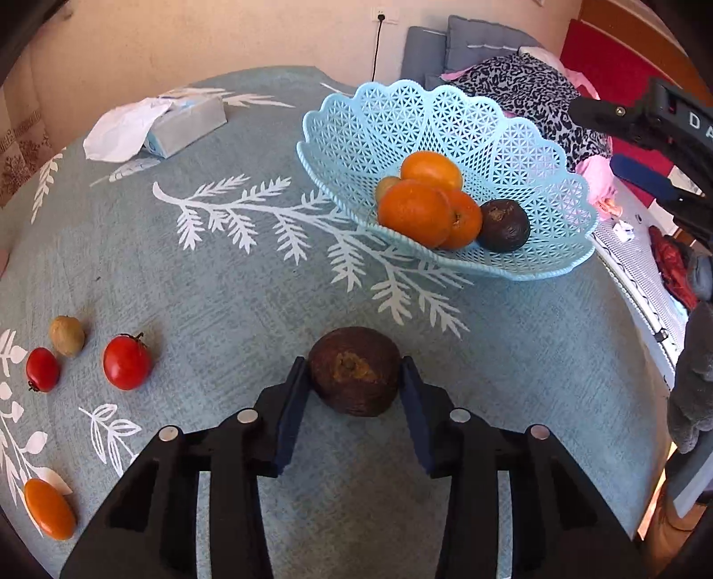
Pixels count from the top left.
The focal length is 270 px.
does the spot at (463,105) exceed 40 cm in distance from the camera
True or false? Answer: false
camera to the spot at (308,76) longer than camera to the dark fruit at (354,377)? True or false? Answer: true
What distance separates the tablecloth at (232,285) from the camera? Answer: 14.5 cm
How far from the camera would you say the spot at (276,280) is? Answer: 15.0 cm
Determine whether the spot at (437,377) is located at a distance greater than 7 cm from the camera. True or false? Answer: true
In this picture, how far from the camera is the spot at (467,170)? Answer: 21.6 cm
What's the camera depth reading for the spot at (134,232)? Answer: 15.9 cm
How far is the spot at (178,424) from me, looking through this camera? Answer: 10.2 cm
